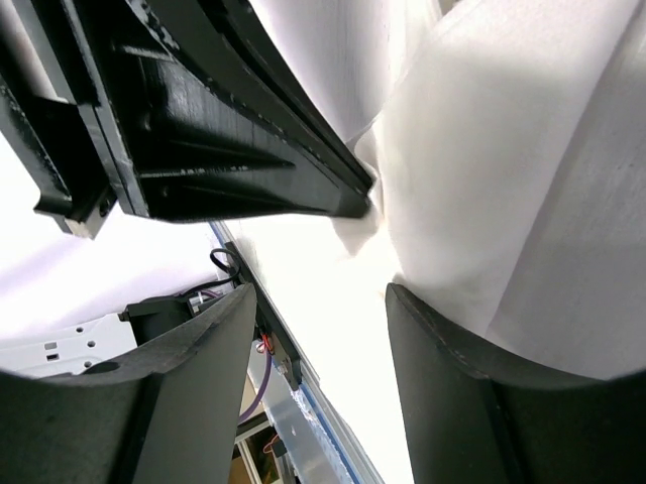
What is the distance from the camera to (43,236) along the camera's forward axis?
594mm

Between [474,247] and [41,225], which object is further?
[41,225]

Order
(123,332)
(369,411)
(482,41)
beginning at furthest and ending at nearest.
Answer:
(123,332), (369,411), (482,41)

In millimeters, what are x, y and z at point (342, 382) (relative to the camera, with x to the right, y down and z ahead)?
(14, 100, 285)

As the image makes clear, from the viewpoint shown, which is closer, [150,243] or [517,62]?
[517,62]

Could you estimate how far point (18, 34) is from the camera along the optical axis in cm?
9.0

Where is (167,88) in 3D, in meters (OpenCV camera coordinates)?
(-0.047, -0.047, 0.117)

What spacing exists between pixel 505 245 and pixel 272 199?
8.4 cm

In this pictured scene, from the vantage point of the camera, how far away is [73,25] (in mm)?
90

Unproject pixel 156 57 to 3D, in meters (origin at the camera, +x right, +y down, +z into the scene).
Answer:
(-0.044, -0.049, 0.104)

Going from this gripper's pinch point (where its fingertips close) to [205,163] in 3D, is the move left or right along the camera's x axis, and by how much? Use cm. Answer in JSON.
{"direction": "left", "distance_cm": 3.9}

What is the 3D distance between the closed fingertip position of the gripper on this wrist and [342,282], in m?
0.077

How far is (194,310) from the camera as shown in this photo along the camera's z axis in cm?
43.2

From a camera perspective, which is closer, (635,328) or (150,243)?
(635,328)

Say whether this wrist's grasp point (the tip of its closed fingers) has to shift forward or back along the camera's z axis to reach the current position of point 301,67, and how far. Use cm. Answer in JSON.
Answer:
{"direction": "forward", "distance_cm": 3.2}

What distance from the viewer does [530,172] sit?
0.099 meters

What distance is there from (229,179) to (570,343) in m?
0.121

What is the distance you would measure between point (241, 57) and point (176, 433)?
0.334ft

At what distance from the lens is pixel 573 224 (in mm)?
96

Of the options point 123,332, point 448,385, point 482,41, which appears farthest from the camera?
point 123,332

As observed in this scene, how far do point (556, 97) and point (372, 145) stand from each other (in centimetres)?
7.4

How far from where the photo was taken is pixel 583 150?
0.088 meters

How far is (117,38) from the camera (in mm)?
98

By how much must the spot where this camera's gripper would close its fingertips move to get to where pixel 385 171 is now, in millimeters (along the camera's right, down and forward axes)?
(25, -45, 1)

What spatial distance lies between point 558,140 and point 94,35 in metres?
0.112

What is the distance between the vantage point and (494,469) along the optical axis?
0.063m

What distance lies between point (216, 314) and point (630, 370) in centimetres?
10.7
